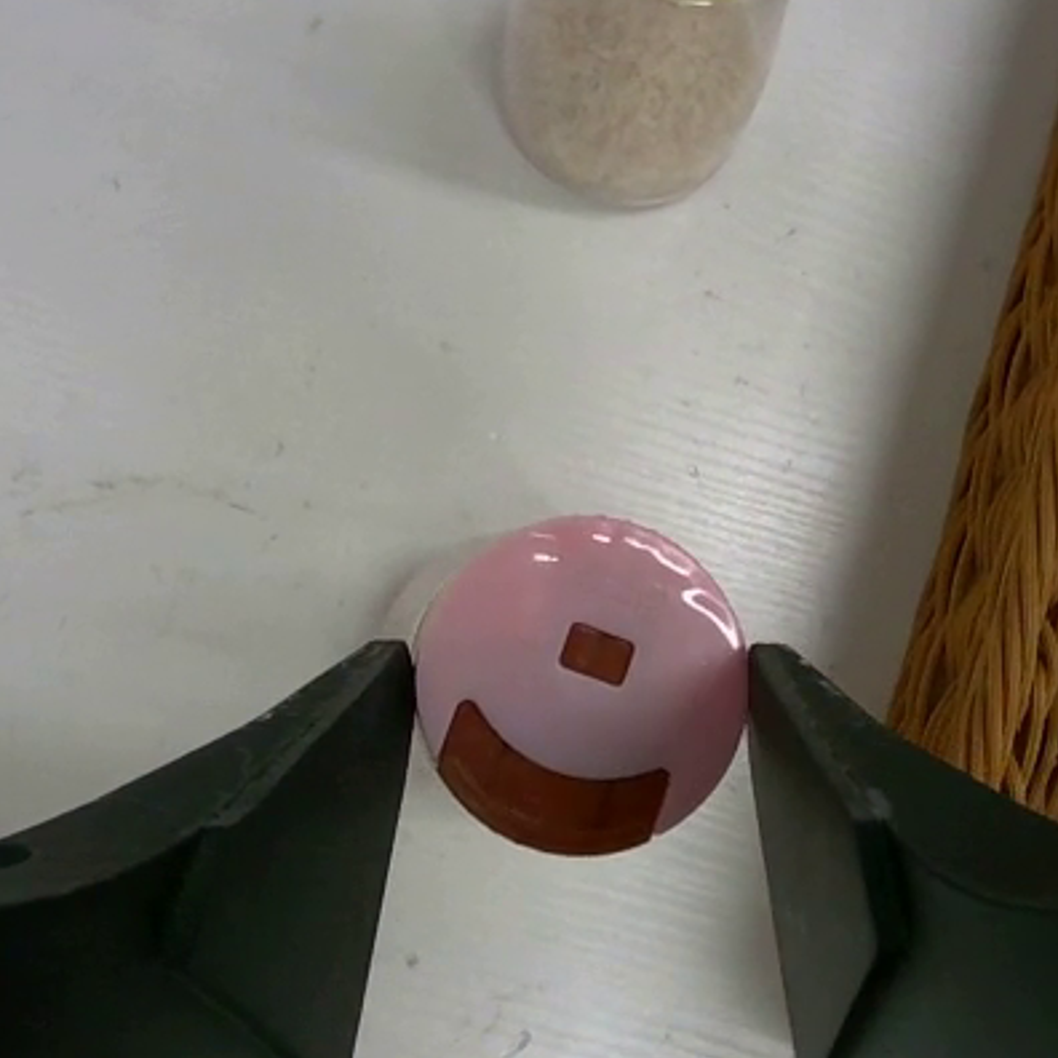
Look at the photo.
Input: Estimate the pink-topped shaker at (583, 685)'s real width, not how big it looks in the image. Tell me briefly.
Output: Just about 0.045 m.
Input: What's the camera's distance to the pink-topped shaker at (583, 685)? Tell me briefly.
Output: 0.139 m or so.
Input: What is the distance between the pink-topped shaker at (583, 685) and the cream-lidded shaker at (658, 41), measured point to point? Tell me briefly.
Output: About 0.132 m apart.
